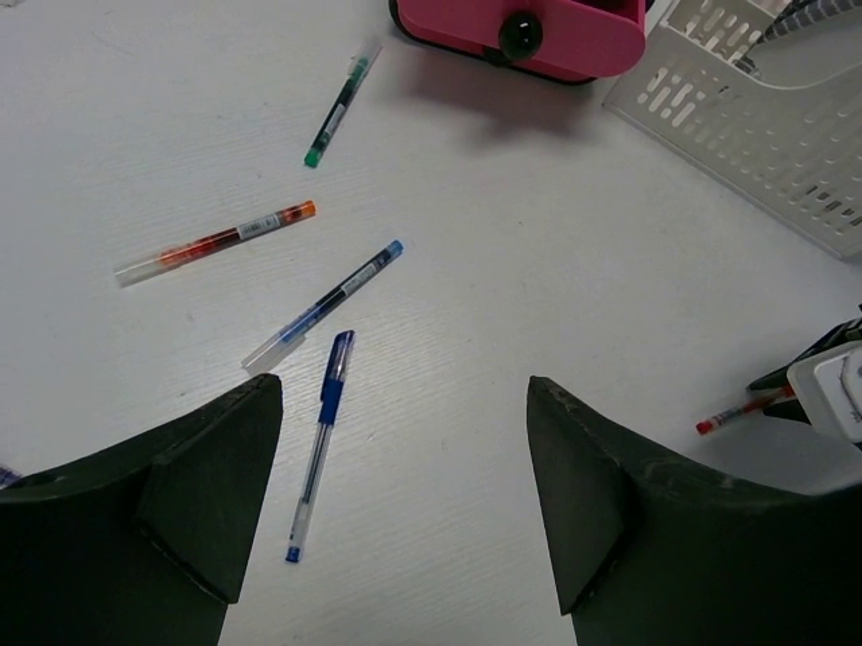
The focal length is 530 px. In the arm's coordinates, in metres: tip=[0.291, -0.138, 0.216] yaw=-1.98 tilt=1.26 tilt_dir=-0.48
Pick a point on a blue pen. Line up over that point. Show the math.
Blue pen: at (318, 444)
Spot straight below the gripper: (349, 468)
Error right in the image: about -0.020 m
Error up in the image: about 0.013 m
Image right, in the arm's axes = (cos(yaw), sin(yaw)) = (cos(-1.98), sin(-1.98)) = (-0.398, -0.917)
Image up, in the arm's axes = (-sin(yaw), cos(yaw)) = (0.917, -0.398)
Move = error right * image right + error up * image up = -0.020 * (-0.398, -0.917) + 0.013 * (0.917, -0.398) = (0.020, 0.013) m
Goal = tip + move = (0.291, -0.138) + (0.020, 0.013) = (0.311, -0.125) m
Distance to move = sqrt(0.020^2 + 0.013^2) = 0.024 m
Lined up before moving (within 0.02 m)? 0.024 >= 0.02, so no
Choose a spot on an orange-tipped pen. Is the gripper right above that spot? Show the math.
Orange-tipped pen: at (216, 244)
Spot straight below the gripper: (349, 468)
Error right in the image: about -0.101 m
Error up in the image: about 0.149 m
Image right, in the arm's axes = (cos(yaw), sin(yaw)) = (cos(-1.98), sin(-1.98)) = (-0.398, -0.917)
Image up, in the arm's axes = (-sin(yaw), cos(yaw)) = (0.917, -0.398)
Move = error right * image right + error up * image up = -0.101 * (-0.398, -0.917) + 0.149 * (0.917, -0.398) = (0.177, 0.033) m
Goal = tip + move = (0.291, -0.138) + (0.177, 0.033) = (0.468, -0.105) m
Distance to move = sqrt(0.177^2 + 0.033^2) = 0.180 m
Lined up (within 0.02 m)? 0.180 >= 0.02, so no
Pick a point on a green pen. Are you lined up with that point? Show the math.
Green pen: at (341, 104)
Spot straight below the gripper: (349, 468)
Error right in the image: about -0.021 m
Error up in the image: about 0.281 m
Image right, in the arm's axes = (cos(yaw), sin(yaw)) = (cos(-1.98), sin(-1.98)) = (-0.398, -0.917)
Image up, in the arm's axes = (-sin(yaw), cos(yaw)) = (0.917, -0.398)
Move = error right * image right + error up * image up = -0.021 * (-0.398, -0.917) + 0.281 * (0.917, -0.398) = (0.266, -0.093) m
Goal = tip + move = (0.291, -0.138) + (0.266, -0.093) = (0.557, -0.231) m
Distance to move = sqrt(0.266^2 + (-0.093)^2) = 0.282 m
Lined up (within 0.02 m)? 0.282 >= 0.02, so no
